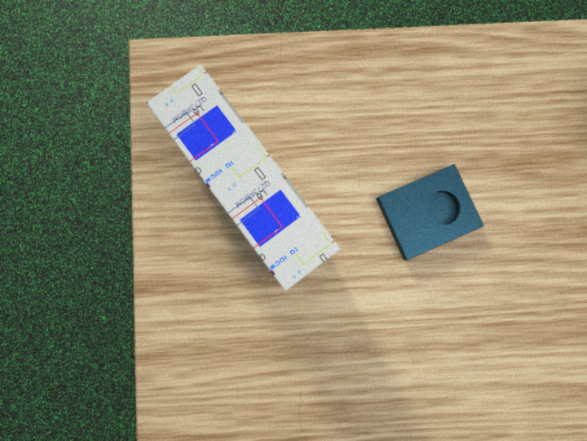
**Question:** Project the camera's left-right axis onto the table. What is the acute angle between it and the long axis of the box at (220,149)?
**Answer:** Approx. 53 degrees

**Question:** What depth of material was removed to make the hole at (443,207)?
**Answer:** Approx. 0.8 cm

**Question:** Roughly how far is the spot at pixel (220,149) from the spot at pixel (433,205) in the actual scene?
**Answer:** Approx. 19.4 cm

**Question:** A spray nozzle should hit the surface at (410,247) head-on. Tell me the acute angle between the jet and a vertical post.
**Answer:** Approx. 0 degrees

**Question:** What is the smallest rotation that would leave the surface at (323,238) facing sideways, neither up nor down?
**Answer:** Approx. 90 degrees

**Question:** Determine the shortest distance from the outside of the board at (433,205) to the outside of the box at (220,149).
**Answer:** Approx. 5.8 cm

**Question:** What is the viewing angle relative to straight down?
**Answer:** Approx. 5 degrees

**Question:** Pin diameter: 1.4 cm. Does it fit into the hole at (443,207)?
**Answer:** Yes

